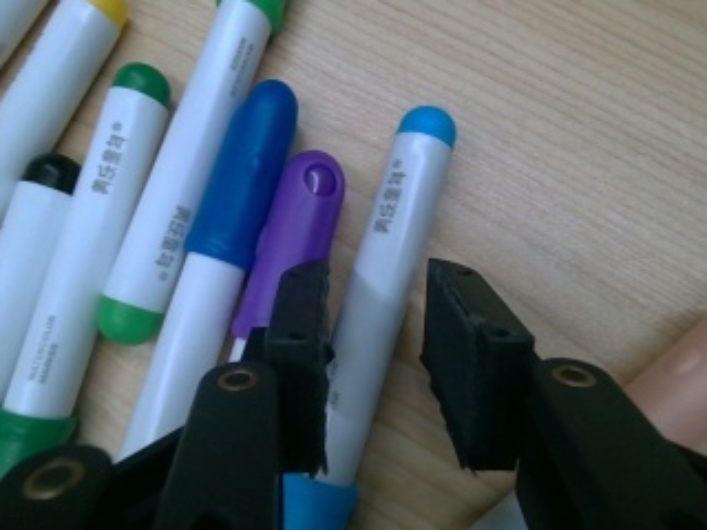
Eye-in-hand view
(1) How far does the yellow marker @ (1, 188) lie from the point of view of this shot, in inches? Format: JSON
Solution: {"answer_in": 4.6}
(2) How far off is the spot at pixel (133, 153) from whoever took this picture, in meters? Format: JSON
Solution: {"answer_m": 0.116}
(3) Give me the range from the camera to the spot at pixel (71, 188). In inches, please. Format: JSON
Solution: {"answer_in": 4.6}
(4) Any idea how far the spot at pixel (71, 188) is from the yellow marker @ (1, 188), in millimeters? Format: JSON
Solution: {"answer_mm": 18}
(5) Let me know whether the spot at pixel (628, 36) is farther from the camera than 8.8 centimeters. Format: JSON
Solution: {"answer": true}
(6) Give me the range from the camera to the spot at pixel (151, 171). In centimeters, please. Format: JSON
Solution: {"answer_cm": 11.7}
